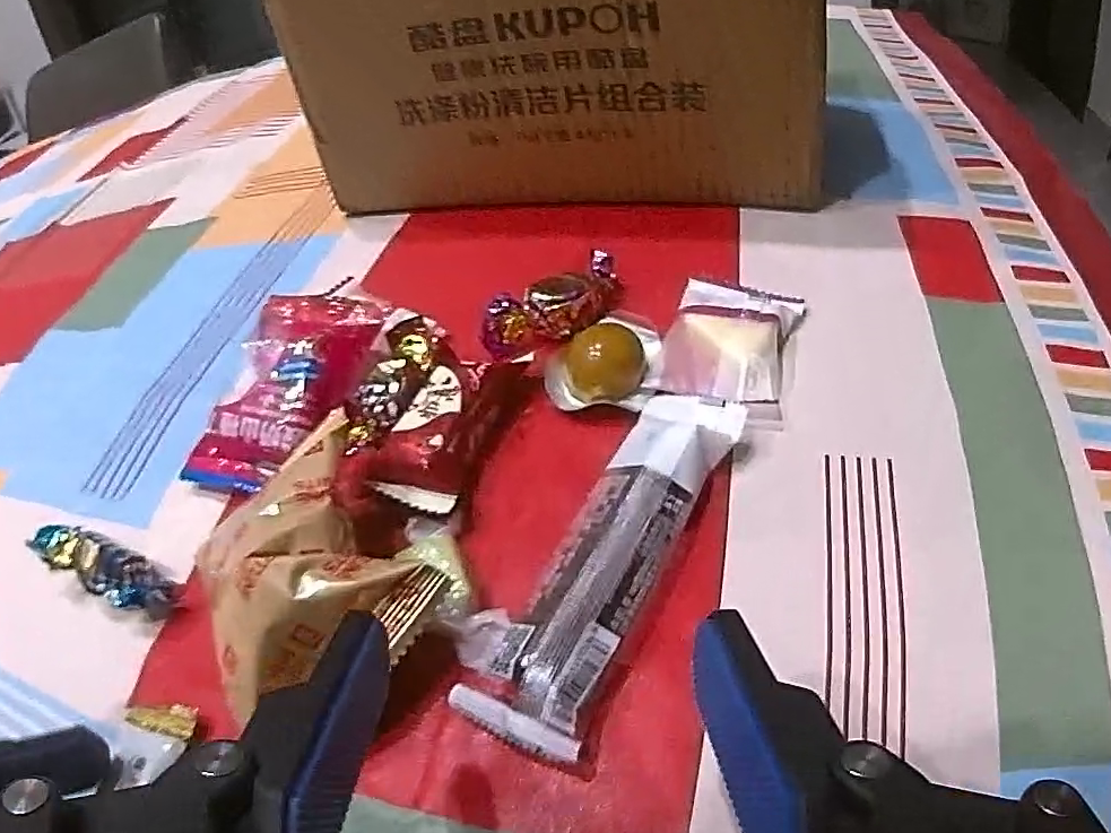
A case fits the round yellow sweet snugly. Would there be room to spare if the cardboard box at (596, 32) were put in it instead? No
Which of the round yellow sweet or the cardboard box at (596, 32) would a compact lightbox less easily hold for photographing? The cardboard box
